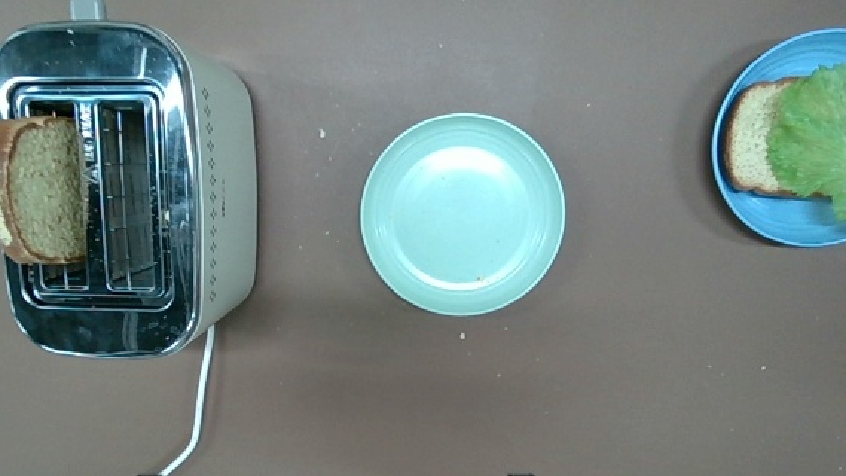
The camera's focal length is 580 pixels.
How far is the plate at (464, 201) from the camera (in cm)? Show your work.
True size ≈ 20.0 cm
Edges: (360, 214), (564, 214)
Size in the image = 564 − 360 = 204 px
Distance = focal length × true size ÷ size in the image = 580 × 20.0 ÷ 204 = 56.9 cm
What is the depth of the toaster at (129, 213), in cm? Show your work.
True size ≈ 24.3 cm
Edges: (114, 21), (141, 356)
Size in the image = √((141 − 114)² + (356 − 21)²) = 336 px
Distance = focal length × true size ÷ size in the image = 580 × 24.3 ÷ 336 = 41.9 cm
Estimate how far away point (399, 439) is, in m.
0.632
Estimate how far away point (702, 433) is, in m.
0.611
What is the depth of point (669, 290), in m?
0.589
